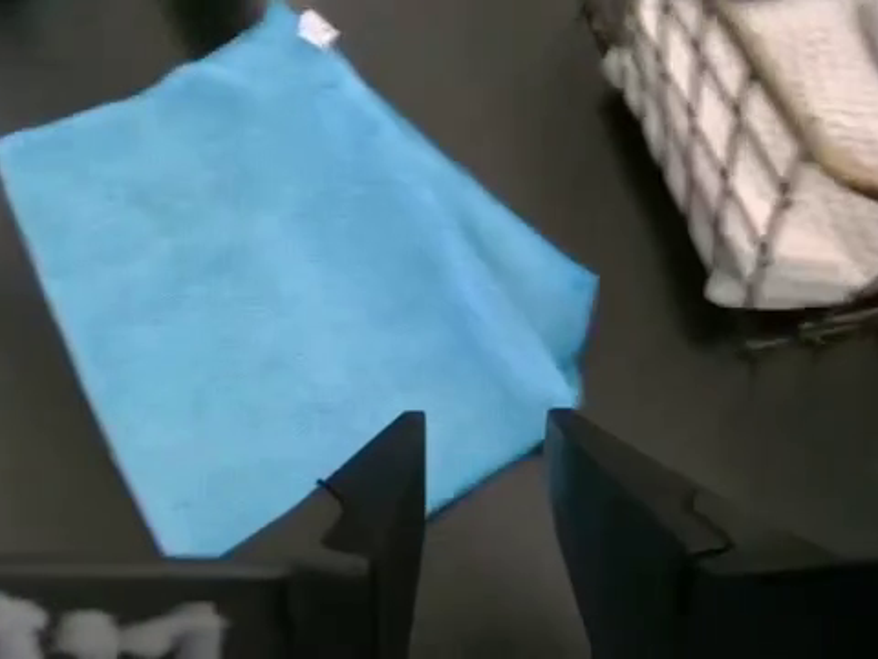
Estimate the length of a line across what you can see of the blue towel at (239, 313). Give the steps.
Physical span: about 20.2 cm
Edge pixels: (85, 389), (486, 193)
Span in the image = sqrt((486 - 85)^2 + (389 - 193)^2) = 446 px
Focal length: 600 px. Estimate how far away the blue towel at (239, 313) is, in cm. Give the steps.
Distance from the camera = focal length * physical span / span in the image = 600 * 20.2 / 446 = 27.2 cm
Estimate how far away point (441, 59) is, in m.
0.34
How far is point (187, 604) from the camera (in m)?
0.04
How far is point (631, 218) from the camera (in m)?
0.27
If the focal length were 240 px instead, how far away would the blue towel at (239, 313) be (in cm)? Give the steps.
Distance from the camera = focal length * physical span / span in the image = 240 * 20.2 / 446 = 10.9 cm
